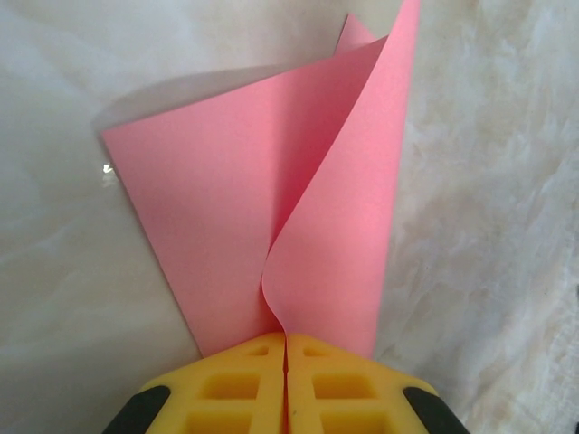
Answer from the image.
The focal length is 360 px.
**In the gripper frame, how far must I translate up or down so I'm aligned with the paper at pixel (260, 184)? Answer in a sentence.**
The gripper's vertical error to the paper at pixel (260, 184), expressed in its own frame, is 1.7 in up.

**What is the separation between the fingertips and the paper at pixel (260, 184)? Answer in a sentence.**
The Euclidean distance from the gripper fingertips to the paper at pixel (260, 184) is 1.7 in.

